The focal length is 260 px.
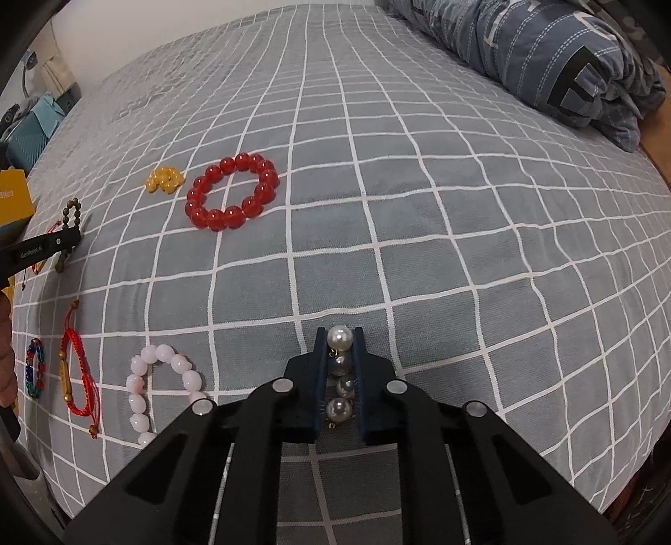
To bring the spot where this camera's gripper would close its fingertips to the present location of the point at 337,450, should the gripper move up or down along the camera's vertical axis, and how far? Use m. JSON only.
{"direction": "down", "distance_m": 0.046}

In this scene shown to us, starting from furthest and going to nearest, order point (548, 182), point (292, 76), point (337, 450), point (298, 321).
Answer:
point (292, 76) > point (548, 182) > point (298, 321) > point (337, 450)

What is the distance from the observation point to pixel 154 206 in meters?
0.171

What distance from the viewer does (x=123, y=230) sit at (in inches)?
6.29

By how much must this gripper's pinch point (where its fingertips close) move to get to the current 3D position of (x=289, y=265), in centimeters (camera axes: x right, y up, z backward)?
(-3.1, 4.1, -1.5)

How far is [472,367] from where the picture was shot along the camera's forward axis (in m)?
0.116

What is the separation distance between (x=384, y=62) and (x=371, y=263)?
0.412 meters

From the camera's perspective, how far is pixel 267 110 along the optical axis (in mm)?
236

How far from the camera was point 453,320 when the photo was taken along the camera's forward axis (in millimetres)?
127

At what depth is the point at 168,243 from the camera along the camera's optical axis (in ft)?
0.501

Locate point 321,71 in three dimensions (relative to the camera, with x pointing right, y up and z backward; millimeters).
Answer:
(-32, 309, -307)

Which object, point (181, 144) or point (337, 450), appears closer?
point (337, 450)

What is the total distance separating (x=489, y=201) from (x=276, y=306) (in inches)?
6.23

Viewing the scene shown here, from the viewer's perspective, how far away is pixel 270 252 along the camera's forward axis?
0.148 m

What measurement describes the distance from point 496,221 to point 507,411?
0.122 m

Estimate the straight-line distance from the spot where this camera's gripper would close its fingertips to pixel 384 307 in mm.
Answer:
28

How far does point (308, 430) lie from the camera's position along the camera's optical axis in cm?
6.1

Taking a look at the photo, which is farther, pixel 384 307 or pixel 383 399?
pixel 384 307

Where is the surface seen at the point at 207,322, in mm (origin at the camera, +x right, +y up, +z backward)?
(-76, -27, -129)

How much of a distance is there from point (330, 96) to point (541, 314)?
0.294m

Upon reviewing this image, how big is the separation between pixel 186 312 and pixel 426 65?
51.9 cm

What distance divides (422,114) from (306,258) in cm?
19.5

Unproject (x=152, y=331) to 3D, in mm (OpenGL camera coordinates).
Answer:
(-117, -36, -125)

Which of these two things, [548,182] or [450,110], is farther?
[450,110]

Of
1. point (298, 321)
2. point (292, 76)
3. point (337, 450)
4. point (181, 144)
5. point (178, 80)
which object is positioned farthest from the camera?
point (178, 80)

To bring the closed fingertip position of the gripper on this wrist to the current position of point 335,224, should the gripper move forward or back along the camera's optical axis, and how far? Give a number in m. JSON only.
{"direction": "forward", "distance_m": 0.026}

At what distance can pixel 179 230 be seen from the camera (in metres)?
0.158
